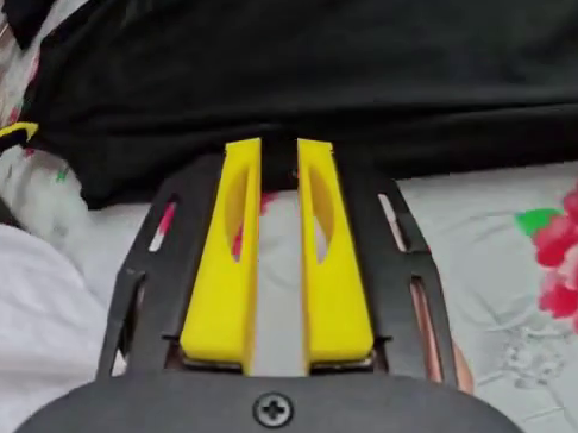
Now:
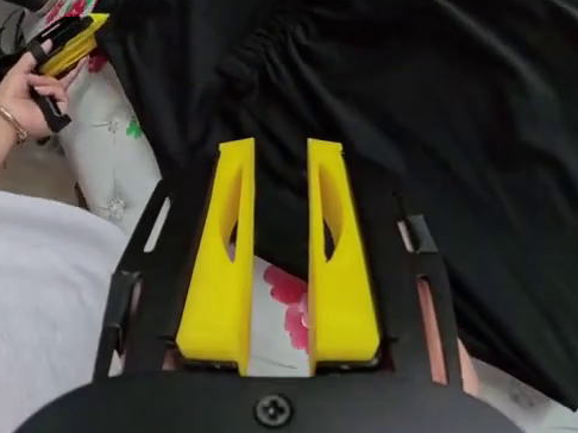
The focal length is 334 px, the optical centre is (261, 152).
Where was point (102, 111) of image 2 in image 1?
[38, 184]
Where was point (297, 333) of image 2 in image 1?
hidden
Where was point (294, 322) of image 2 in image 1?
hidden
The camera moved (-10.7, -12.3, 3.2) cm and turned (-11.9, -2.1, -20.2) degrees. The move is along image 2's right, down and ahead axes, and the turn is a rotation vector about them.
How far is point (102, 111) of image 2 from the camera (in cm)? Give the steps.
In image 1: (38, 184)
Lens distortion: too large to triangulate
Depth ≈ 48.8 cm
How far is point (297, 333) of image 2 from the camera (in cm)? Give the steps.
In image 1: hidden, so can't triangulate
Depth ≈ 25.7 cm
